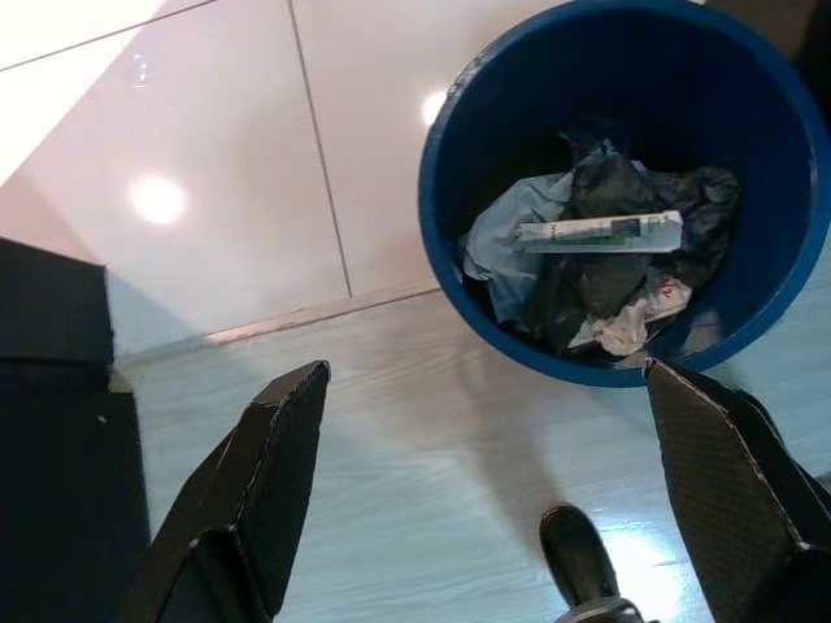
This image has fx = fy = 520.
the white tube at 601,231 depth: 45 centimetres.
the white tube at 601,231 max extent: 14 centimetres.
